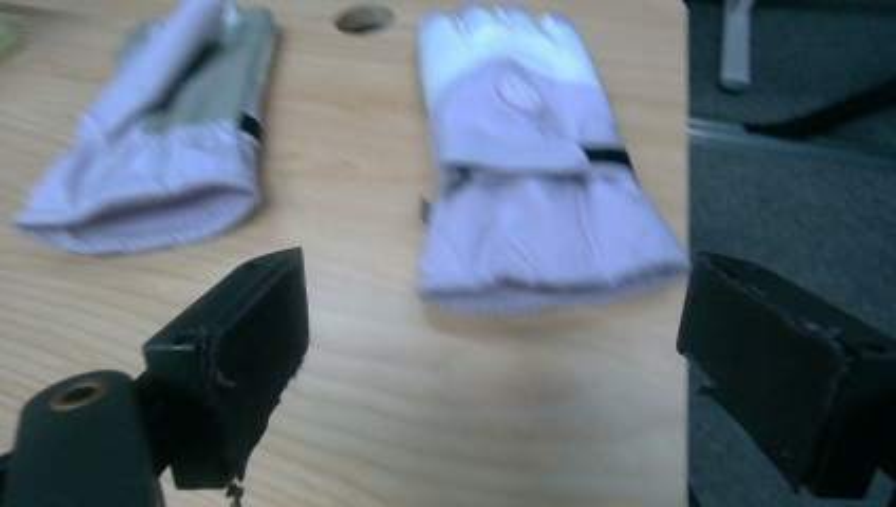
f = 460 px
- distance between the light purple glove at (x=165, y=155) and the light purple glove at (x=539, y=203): 199 millimetres
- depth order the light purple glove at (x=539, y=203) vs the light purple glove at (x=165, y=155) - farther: The light purple glove at (x=165, y=155)
